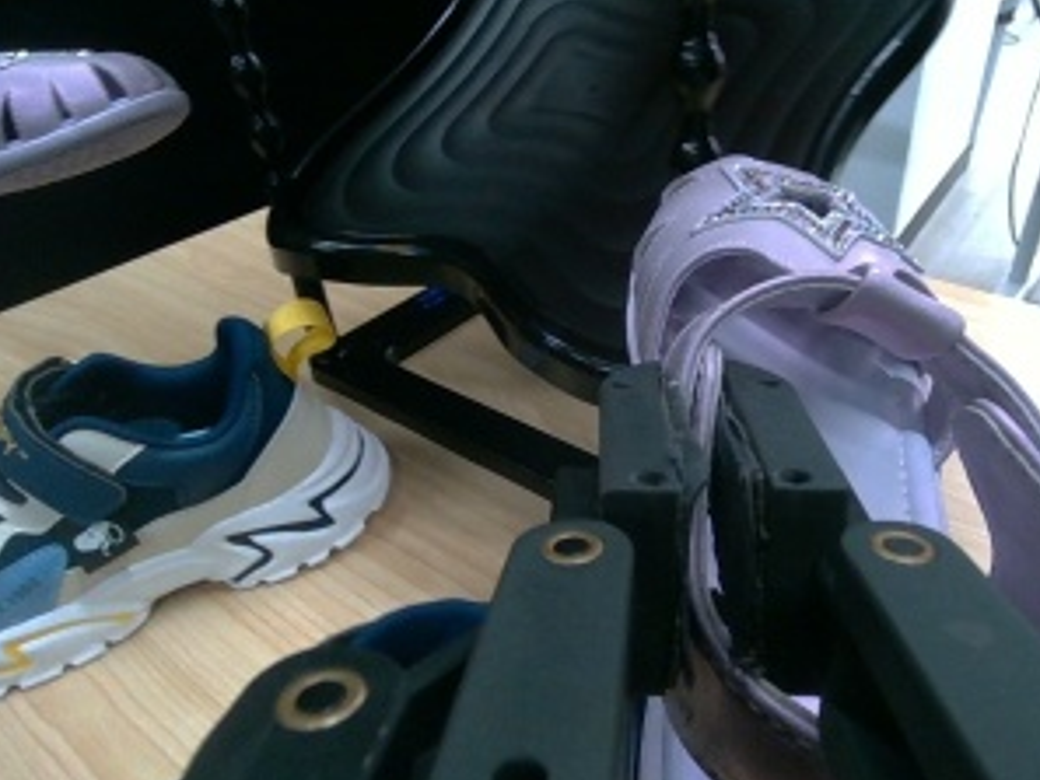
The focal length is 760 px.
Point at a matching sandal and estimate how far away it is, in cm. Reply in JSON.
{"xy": [61, 110], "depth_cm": 31.5}
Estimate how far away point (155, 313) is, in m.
0.524
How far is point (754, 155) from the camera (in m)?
0.327
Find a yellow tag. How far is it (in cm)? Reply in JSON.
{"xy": [299, 320], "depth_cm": 31.1}
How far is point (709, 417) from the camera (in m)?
0.101
